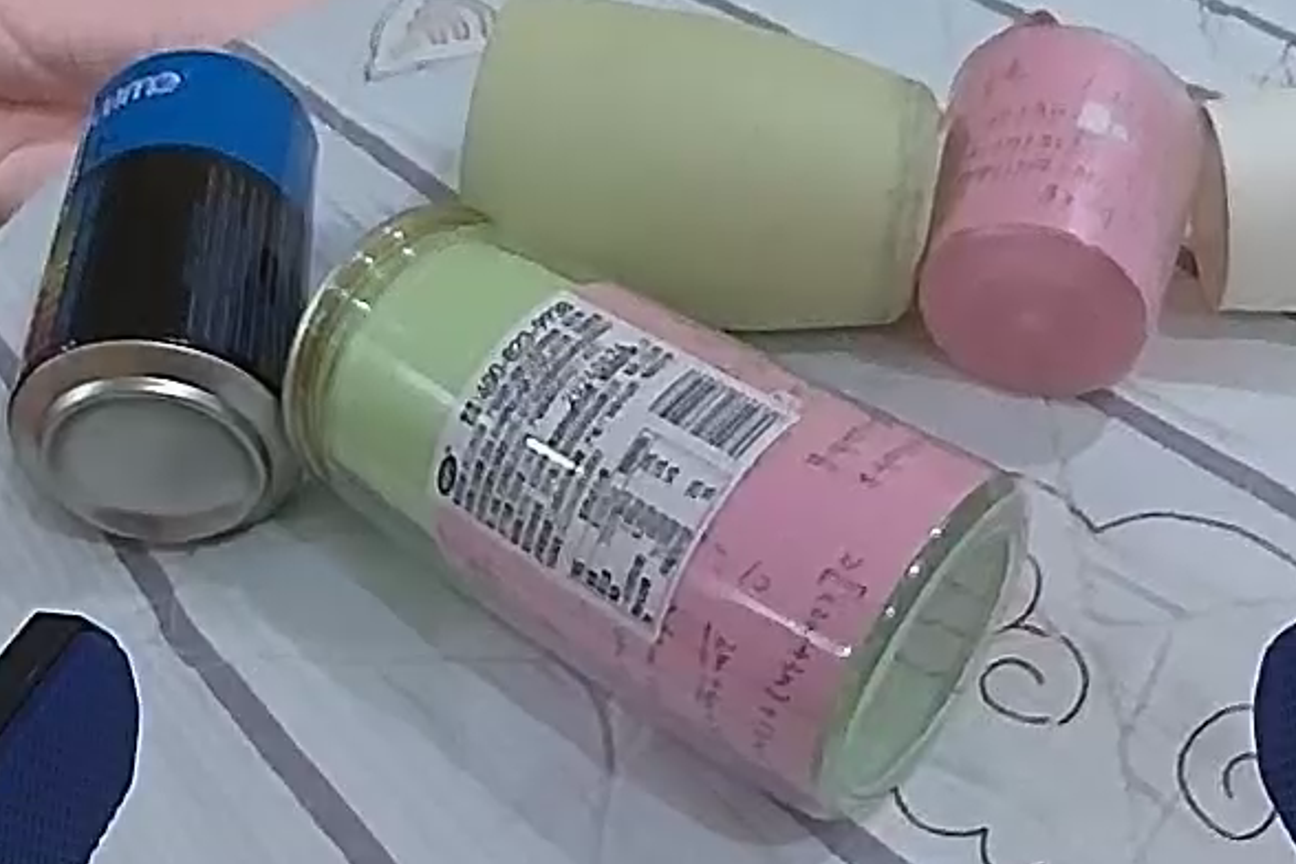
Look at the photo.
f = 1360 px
**If this photo were cropped to just its right half, would most of the pink cup located at 1050,208 survive the crop?**
Yes.

**If a cloth were dragged sideways across the view toward the left, which would be the final one it met, the pink cup located at 1050,208 or the green-and-pink labelled jar?**
The green-and-pink labelled jar.

**If the items were numbered upward starting from the bottom of the picture, which of the pale green cup located at 697,164 or the green-and-pink labelled jar gets the smaller number?**
The green-and-pink labelled jar.

**If a waterline drawn on the image rose steadily from its bottom edge, which of the green-and-pink labelled jar or the pink cup located at 1050,208 would it reach last?**
The pink cup.

